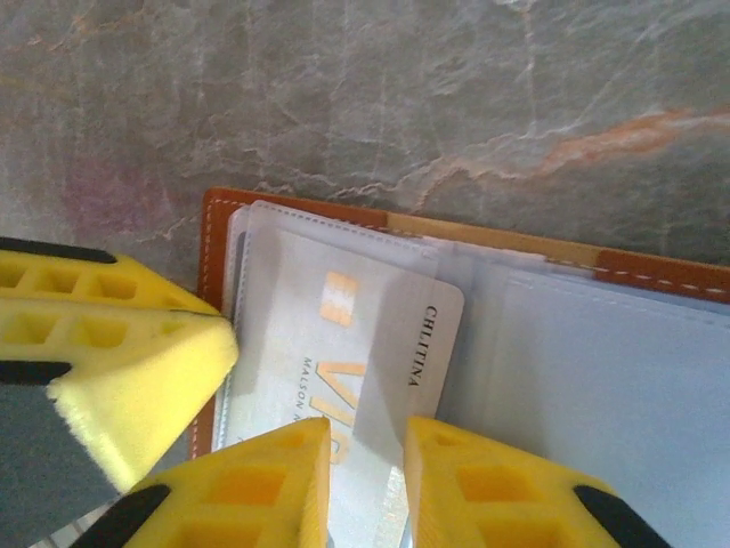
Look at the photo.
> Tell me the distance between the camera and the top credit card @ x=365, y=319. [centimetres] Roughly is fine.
10
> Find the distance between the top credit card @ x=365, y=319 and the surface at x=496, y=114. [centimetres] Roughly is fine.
5
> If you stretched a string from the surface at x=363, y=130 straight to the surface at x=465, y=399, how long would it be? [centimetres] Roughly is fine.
6
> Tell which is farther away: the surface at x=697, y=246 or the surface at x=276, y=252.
surface at x=276, y=252
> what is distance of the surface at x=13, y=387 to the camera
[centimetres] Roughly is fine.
8
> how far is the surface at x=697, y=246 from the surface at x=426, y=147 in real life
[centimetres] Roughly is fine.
5
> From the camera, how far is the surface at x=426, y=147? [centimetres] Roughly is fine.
9
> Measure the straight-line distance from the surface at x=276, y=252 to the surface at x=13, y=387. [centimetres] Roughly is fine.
6
